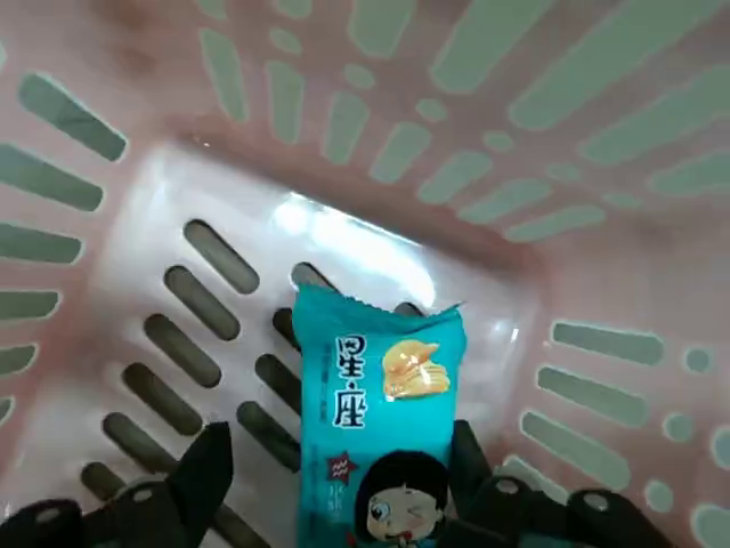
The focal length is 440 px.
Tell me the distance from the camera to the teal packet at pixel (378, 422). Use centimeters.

12.0 centimetres.

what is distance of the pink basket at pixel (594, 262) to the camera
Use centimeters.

13.0 centimetres.

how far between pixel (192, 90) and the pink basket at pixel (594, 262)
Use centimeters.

12.8 centimetres.

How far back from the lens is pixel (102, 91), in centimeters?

11.6 centimetres.

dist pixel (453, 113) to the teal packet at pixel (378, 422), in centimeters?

8.0 centimetres.

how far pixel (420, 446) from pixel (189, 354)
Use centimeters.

8.8 centimetres.

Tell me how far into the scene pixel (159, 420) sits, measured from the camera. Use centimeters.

15.5 centimetres.

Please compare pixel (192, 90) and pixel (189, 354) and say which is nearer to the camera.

Pixel (192, 90).

